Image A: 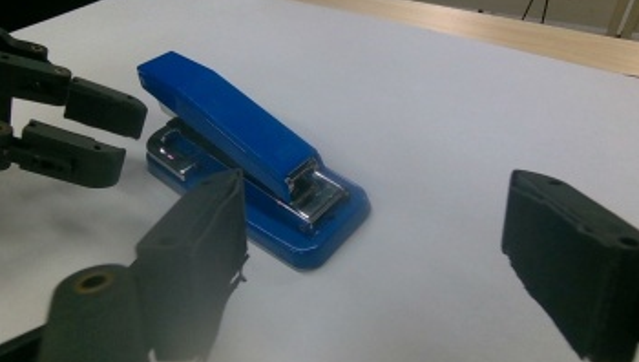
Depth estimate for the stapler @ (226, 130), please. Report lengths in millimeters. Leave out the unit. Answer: 177
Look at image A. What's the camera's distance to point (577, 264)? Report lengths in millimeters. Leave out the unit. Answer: 69
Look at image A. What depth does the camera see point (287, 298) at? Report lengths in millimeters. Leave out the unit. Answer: 165
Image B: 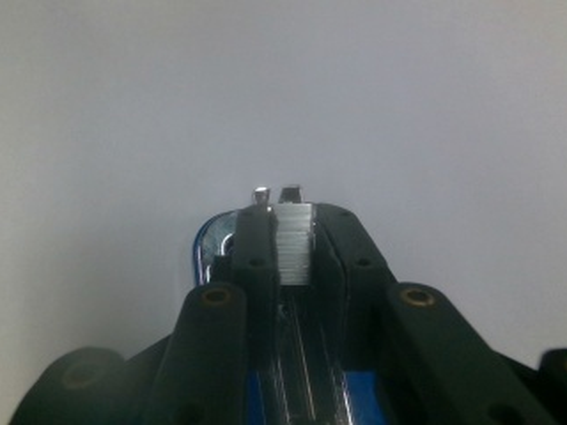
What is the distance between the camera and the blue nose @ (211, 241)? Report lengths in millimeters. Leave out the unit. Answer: 116
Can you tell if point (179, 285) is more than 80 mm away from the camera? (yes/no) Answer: Yes
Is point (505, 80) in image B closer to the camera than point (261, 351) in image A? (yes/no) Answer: No
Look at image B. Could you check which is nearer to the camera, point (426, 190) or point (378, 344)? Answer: point (378, 344)
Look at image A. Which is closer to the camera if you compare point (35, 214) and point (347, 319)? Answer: point (347, 319)
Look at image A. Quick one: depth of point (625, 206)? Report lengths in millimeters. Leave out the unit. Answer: 174
